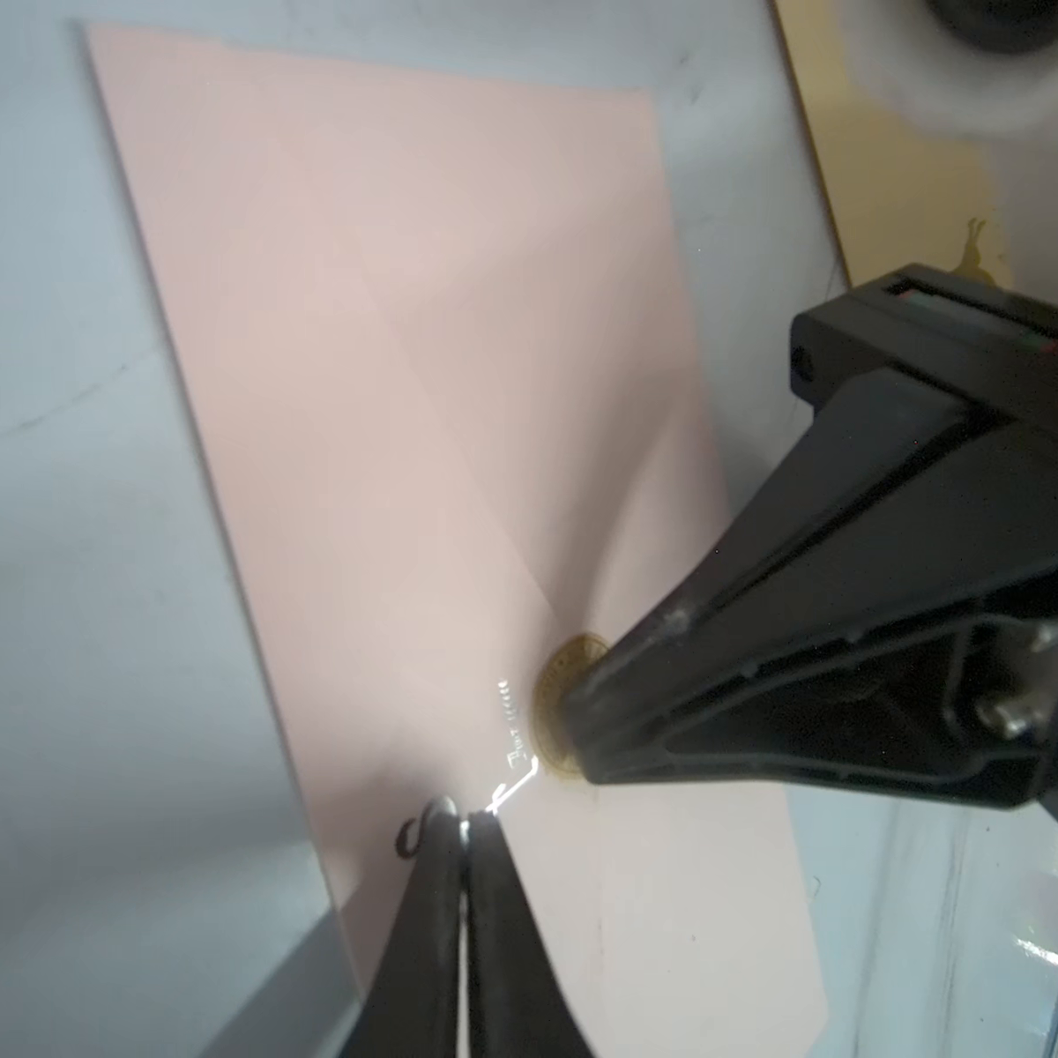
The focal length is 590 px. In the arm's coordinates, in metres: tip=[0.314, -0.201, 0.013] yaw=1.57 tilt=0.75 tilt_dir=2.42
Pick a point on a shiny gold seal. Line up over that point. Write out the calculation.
Shiny gold seal: at (553, 711)
Going straight down, the gripper lands at: (453, 839)
Error right in the image ≈ 0.022 m
Error up in the image ≈ 0.017 m
Image right, in the arm's axes = (cos(yaw), sin(yaw)) = (cos(1.57), sin(1.57)) = (0.001, 1.000)
Image up, in the arm's axes = (-sin(yaw), cos(yaw)) = (-1.000, 0.001)
Move = error right × image right + error up × image up = 0.022 × (0.001, 1.000) + 0.017 × (-1.000, 0.001) = (-0.017, 0.022) m
New position = tip + move = (0.314, -0.201) + (-0.017, 0.022) = (0.297, -0.179) m
Length of the move = √((-0.017)² + 0.022²) = 0.028 m
Already lined up (within 0.02 m)? 0.028 ≥ 0.02, so no
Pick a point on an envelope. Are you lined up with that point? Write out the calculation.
Envelope: at (407, 366)
Going straight down, the gripper lands at: (453, 839)
Error right in the image ≈ -0.011 m
Error up in the image ≈ 0.073 m
Image right, in the arm's axes = (cos(yaw), sin(yaw)) = (cos(1.57), sin(1.57)) = (0.001, 1.000)
Image up, in the arm's axes = (-sin(yaw), cos(yaw)) = (-1.000, 0.001)
Move = error right × image right + error up × image up = -0.011 × (0.001, 1.000) + 0.073 × (-1.000, 0.001) = (-0.073, -0.011) m
New position = tip + move = (0.314, -0.201) + (-0.073, -0.011) = (0.241, -0.212) m
Length of the move = √((-0.073)² + (-0.011)²) = 0.074 m
Lined up (within 0.02 m)? 0.074 ≥ 0.02, so no
